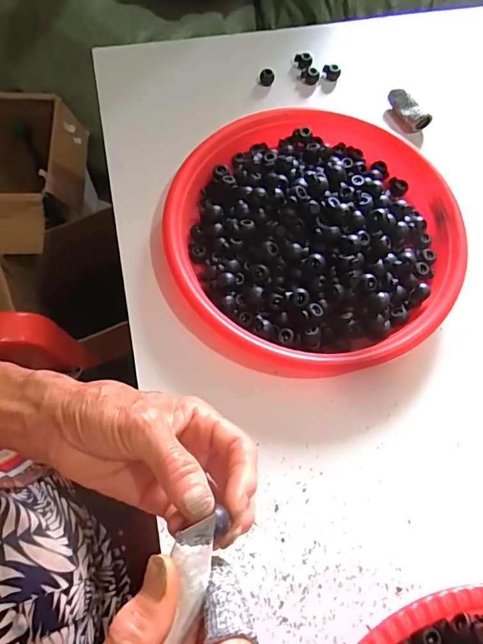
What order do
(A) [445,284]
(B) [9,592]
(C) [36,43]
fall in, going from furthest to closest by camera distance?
(C) [36,43]
(A) [445,284]
(B) [9,592]

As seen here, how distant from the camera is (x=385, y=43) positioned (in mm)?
558

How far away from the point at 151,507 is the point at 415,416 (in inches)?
8.45

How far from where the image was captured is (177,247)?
1.193ft

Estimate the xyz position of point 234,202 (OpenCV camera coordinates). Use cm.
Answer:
(-0.7, -10.6, 40.1)

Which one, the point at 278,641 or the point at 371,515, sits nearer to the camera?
the point at 278,641

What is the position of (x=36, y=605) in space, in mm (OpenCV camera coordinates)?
(-130, 180, 287)

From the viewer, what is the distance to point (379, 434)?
353 millimetres

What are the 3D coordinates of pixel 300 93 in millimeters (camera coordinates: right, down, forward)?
(63, -244, 483)

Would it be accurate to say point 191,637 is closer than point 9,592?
Yes

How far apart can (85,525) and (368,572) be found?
24.5cm

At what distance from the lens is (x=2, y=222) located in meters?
0.687

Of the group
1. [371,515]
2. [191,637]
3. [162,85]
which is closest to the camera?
[191,637]

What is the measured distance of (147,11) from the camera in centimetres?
74.0

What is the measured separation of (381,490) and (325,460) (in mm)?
46

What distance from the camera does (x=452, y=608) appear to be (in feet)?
0.778

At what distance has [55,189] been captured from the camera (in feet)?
2.342

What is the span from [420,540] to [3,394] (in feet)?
0.993

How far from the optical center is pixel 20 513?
0.304 meters

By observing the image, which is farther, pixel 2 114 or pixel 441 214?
pixel 2 114

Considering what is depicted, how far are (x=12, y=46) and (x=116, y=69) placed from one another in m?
0.393

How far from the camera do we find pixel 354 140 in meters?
0.439

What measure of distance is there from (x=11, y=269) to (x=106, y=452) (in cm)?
63.7
